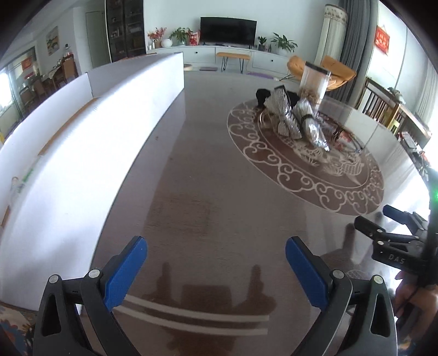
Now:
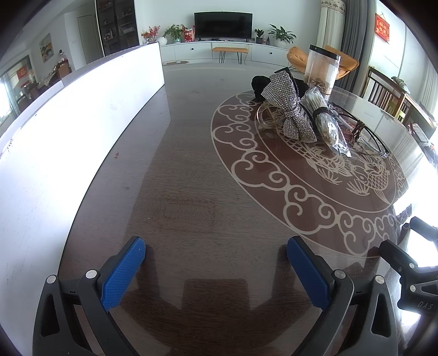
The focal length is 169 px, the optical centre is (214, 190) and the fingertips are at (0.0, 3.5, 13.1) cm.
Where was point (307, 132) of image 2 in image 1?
[294, 131]
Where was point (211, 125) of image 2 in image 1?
[227, 123]
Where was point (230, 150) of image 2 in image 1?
[241, 140]
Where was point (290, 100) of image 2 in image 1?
[283, 108]
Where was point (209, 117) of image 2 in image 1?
[225, 117]
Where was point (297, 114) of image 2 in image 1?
[288, 118]
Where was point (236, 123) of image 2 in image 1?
[244, 123]
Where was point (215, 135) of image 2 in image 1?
[230, 130]
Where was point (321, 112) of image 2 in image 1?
[307, 118]
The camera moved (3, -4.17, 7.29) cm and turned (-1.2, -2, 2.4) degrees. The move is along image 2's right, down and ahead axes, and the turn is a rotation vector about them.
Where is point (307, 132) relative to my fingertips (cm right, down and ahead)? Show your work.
Same point in image 1: (294, 131)
Lens distortion: too large to triangulate
Depth ≈ 16.3 cm
Right of the camera ≈ 10.5 cm
Down from the camera ≈ -6.6 cm
From the fingertips = (right, down, depth) − fingertips = (10.5, -6.6, 16.3) − (0.0, 3.5, 13.1) = (10.5, -10.1, 3.2) cm
Between the fingers? no
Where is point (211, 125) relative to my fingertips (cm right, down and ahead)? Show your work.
Same point in image 1: (227, 123)
Lens distortion: small
Without the rotation = (227, 123) rotated by (1.2, 2, -2.4) degrees = (230, 118)
Shift in x = 230 − 211 = 19 px
Pixels from centre = 230 − 214 = 16 px
Depth = (focal length × move right − pixels from centre × move ahead) ÷ shift = (169 × 3 − 16 × 7.29) ÷ 19 = (507 − 116.64) ÷ 19 = 390.36 ÷ 19 = 20.5 cm
Right of the camera ≈ -0.4 cm
Down from the camera ≈ -8.3 cm
From the fingertips = (right, down, depth) − fingertips = (-0.4, -8.3, 20.5) − (0.0, 3.5, 13.1) = (-0.4, -11.8, 7.4) cm
Between the fingers? no
